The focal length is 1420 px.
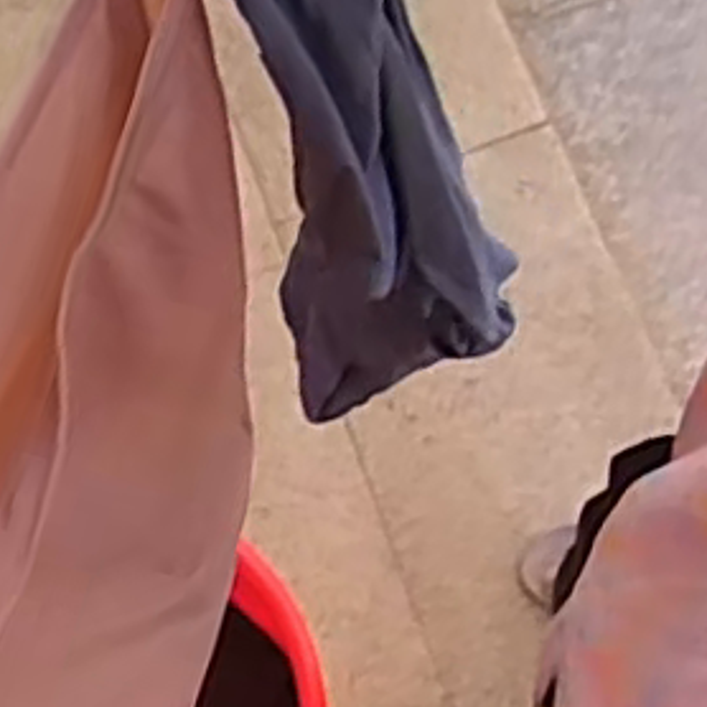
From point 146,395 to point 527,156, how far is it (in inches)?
37.71

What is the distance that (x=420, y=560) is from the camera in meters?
1.323

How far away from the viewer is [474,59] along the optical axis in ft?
4.651

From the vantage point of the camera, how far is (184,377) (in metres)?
0.524

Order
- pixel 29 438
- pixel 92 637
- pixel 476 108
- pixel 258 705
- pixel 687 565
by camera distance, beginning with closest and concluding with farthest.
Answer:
pixel 687 565, pixel 29 438, pixel 92 637, pixel 258 705, pixel 476 108

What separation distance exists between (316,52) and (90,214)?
0.086 metres

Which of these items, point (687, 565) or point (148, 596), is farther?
point (148, 596)

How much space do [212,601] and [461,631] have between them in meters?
0.747

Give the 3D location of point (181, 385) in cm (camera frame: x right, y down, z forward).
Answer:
(-6.4, 1.2, 52.8)

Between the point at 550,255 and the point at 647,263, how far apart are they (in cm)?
9.4

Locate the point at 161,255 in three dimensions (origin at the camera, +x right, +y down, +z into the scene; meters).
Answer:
(-0.063, -0.032, 0.466)

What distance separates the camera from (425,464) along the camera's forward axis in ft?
4.361

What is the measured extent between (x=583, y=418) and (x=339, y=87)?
3.063 ft

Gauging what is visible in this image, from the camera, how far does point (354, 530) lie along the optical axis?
1.330m

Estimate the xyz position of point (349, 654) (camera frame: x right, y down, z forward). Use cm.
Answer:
(-0.3, 27.5, 131.5)

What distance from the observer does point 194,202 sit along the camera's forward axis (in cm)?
46.1

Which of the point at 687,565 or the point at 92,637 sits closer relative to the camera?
the point at 687,565

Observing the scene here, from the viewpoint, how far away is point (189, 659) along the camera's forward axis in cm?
59.1

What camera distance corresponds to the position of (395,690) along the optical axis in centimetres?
130.6

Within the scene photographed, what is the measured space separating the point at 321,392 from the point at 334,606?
64.8cm

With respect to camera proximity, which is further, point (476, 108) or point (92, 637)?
point (476, 108)

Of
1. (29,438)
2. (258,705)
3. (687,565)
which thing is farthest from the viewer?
(258,705)

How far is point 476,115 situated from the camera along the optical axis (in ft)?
4.731
